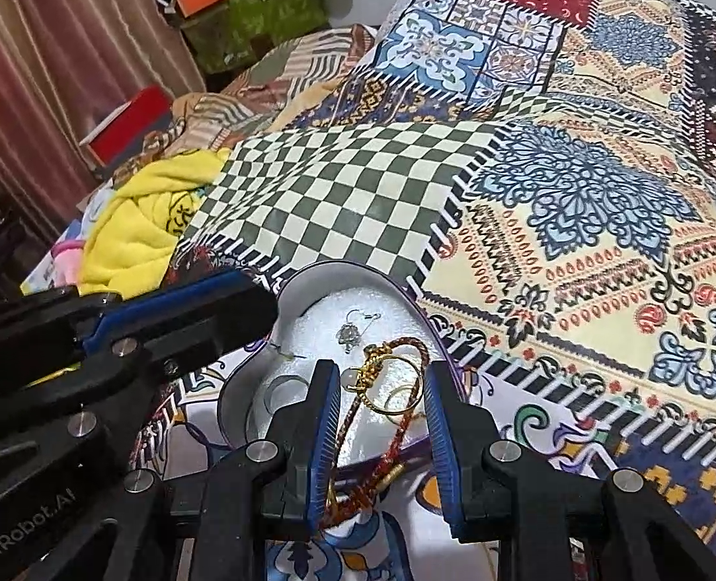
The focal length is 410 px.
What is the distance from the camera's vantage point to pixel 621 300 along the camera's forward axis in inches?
5.89

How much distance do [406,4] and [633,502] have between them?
2.030 ft

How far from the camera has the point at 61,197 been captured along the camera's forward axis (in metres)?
1.341

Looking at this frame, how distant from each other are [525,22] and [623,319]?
18.39 inches

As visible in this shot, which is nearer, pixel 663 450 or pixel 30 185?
pixel 663 450

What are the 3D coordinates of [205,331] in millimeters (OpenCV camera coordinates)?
(-41, 11, 105)

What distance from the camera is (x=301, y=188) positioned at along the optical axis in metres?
0.251

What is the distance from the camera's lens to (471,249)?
0.638 ft

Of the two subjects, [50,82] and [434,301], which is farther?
[50,82]

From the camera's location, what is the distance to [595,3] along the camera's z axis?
0.394 metres

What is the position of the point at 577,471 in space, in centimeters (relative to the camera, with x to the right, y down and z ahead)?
(8.7, 7.4, 13.5)

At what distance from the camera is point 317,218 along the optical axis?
238mm

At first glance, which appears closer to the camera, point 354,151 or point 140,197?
point 354,151

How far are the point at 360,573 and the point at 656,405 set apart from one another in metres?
0.133

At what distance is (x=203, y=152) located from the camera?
1.569 feet

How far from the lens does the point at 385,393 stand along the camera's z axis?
162 mm

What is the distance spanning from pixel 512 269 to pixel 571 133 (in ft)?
0.447

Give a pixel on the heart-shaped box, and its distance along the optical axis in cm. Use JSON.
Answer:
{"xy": [322, 278], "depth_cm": 19.4}
